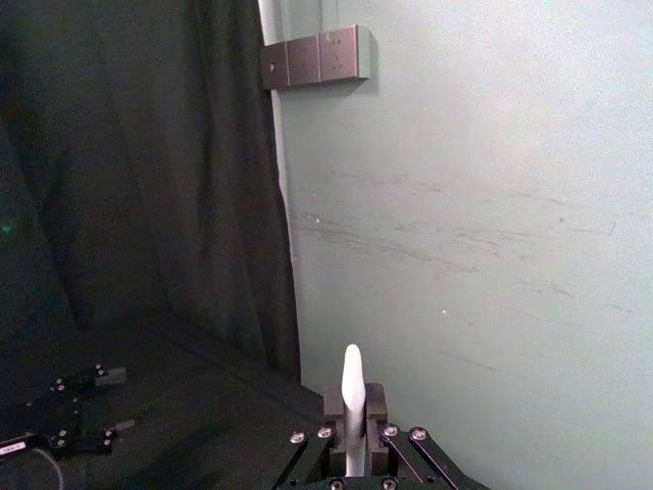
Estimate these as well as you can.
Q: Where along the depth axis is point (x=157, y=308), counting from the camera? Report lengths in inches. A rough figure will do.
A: 38 in.
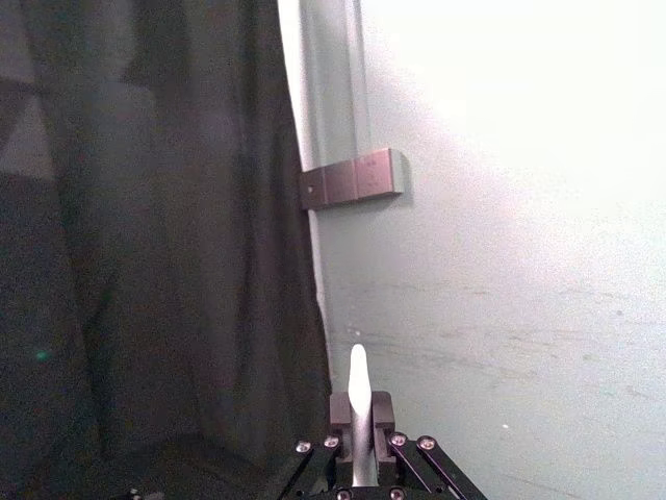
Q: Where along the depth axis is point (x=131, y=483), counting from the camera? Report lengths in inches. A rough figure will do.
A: 28 in.
